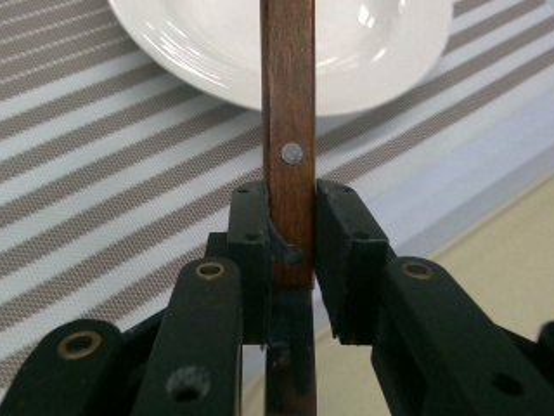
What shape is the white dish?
The white dish is round.
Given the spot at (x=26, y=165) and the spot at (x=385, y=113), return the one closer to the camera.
The spot at (x=26, y=165).
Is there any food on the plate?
No, none is visible.
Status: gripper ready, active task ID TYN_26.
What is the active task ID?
The active task ID is TYN_26.
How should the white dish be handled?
Hold it gently by the rim and keep it level, as it may break if dropped.
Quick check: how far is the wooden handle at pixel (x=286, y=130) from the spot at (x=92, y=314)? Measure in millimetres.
134 mm.
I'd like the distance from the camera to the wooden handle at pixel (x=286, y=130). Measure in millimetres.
97 mm.
